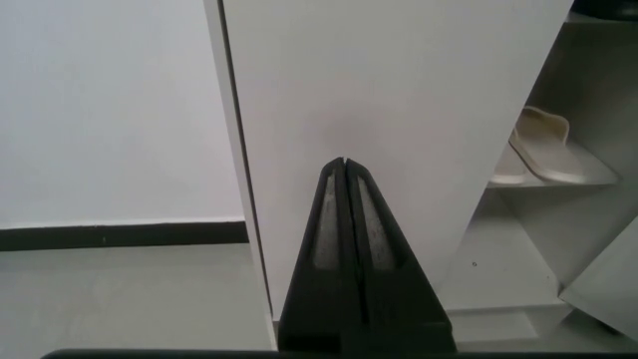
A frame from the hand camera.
Measure pixel (435,237) to pixel (85,21), straight line. In inches, please. Leave out the unit.
23.0
distance from pixel (451,36) to pixel (387,30), in inches? Leave out the unit.
2.0
How far away from the viewer does pixel (33,71) sit, in inches? Leave out the unit.
20.9
